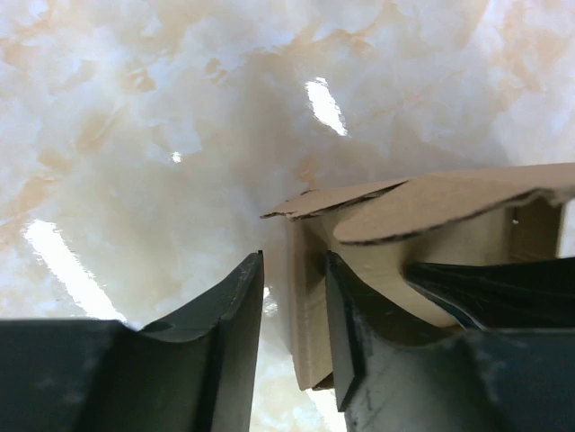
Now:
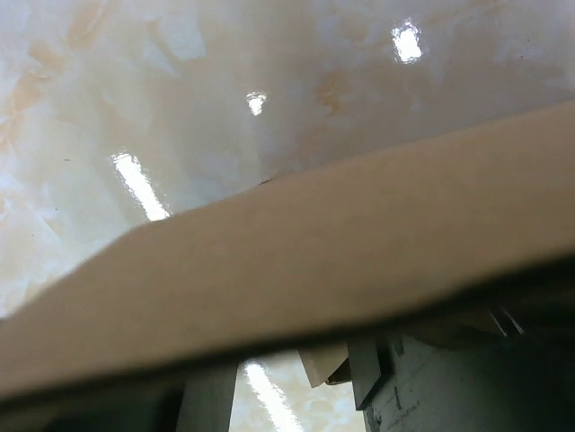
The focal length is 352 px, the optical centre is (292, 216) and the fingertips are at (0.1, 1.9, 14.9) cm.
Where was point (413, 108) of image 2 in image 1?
[370, 177]
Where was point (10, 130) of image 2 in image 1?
[13, 229]
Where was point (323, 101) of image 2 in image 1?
[301, 178]
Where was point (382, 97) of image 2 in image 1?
[346, 171]
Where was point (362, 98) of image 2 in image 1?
[332, 173]
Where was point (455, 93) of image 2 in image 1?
[399, 164]
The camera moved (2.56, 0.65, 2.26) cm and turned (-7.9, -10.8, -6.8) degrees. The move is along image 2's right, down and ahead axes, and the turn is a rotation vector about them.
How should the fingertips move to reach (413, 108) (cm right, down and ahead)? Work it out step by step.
In image 1: (370, 177)
Lens distortion: small
Without the rotation = (370, 177) rotated by (7.9, 10.8, 6.8) degrees = (454, 137)
Disparity in x = 454 − 413 = 41 px
Pixels from centre = 454 − 292 = 162 px
Depth = (focal length × move right − pixels from centre × move ahead) / disparity = (352 × 2.56 − 162 × 2.26) / 41 = (901.12 − 366.12) / 41 = 535 / 41 = 13.0 cm
Right of the camera = (x − centre x) × depth / focal length = (413 − 292) × 13.0 / 352 = 4.5 cm
Down from the camera = (y − centre y) × depth / focal length = (108 − 216) × 13.0 / 352 = -4.0 cm
Offset = (right, down, depth) − fingertips = (4.5, -4.0, 13.0) − (0.1, 1.9, 14.9) = (4.4, -5.9, -1.9) cm
Between the fingers? no
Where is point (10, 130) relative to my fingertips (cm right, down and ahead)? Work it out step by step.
In image 1: (13, 229)
Lens distortion: small
Without the rotation = (13, 229) rotated by (7.9, 10.8, 6.8) degrees = (109, 156)
Disparity in x = 109 − 10 = 99 px
Pixels from centre = 109 − 292 = -183 px
Depth = (focal length × move right − pixels from centre × move ahead) / disparity = (352 × 2.56 − (-183) × 2.26) / 99 = (901.12 − (-413.58)) / 99 = 1314.7 / 99 = 13.3 cm
Right of the camera ≈ -10.8 cm
Down from the camera ≈ -3.3 cm
Offset = (right, down, depth) − fingertips = (-10.8, -3.3, 13.3) − (0.1, 1.9, 14.9) = (-10.9, -5.2, -1.6) cm
Between the fingers? no
